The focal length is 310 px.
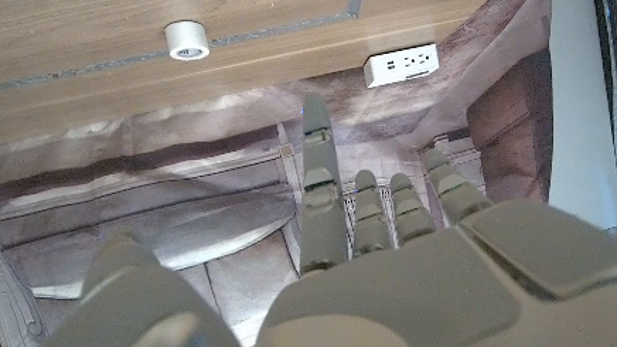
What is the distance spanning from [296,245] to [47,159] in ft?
1.696

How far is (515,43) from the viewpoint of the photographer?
60.1cm

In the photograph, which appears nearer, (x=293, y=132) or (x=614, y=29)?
(x=293, y=132)

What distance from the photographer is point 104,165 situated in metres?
0.677

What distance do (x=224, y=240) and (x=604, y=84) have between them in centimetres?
174.8

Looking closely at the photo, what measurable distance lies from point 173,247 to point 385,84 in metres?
0.537

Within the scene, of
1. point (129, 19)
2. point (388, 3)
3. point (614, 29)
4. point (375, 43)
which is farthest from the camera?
point (614, 29)

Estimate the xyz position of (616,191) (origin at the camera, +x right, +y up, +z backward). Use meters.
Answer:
(1.451, -0.079, -1.336)

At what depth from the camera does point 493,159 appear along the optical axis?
66.4cm

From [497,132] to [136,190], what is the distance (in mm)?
759

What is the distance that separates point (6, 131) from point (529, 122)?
0.993 m

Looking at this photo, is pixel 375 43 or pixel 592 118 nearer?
pixel 375 43

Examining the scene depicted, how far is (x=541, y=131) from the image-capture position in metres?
0.614

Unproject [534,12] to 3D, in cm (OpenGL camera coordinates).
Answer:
(44.5, 29.2, -58.1)

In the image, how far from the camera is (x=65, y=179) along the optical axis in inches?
26.53

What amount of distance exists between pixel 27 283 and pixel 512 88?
1.027m

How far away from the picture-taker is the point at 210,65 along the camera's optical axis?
19.41 inches

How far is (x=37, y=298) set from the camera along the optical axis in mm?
661

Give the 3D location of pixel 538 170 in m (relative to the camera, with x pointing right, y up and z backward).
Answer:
(0.495, 0.006, -0.628)

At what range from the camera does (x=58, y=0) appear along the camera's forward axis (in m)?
0.280

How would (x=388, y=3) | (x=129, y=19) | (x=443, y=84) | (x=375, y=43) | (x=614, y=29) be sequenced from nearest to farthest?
(x=129, y=19), (x=388, y=3), (x=375, y=43), (x=443, y=84), (x=614, y=29)

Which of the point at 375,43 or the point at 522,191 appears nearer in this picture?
the point at 375,43

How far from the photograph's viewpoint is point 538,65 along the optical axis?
0.590 meters
